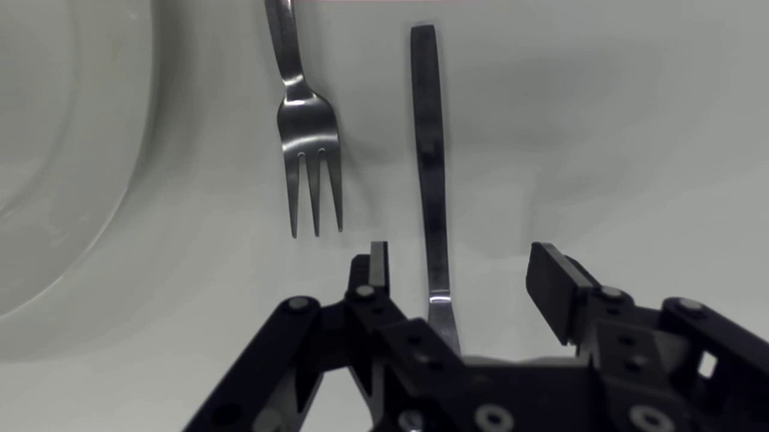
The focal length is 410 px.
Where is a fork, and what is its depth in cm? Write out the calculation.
Pixel: (307, 122)
Endpoints: (277, 119), (334, 112)
Size in the image = √((334 − 277)² + (119 − 112)²) = 57 px
True size ≈ 2.4 cm
Distance from the camera = focal length × true size ÷ size in the image = 410 × 2.4 ÷ 57 = 17.3 cm
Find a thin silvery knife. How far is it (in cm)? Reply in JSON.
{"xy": [432, 174], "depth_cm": 17.5}
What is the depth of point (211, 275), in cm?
19.0
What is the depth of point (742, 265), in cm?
17.4
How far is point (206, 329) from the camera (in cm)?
19.5
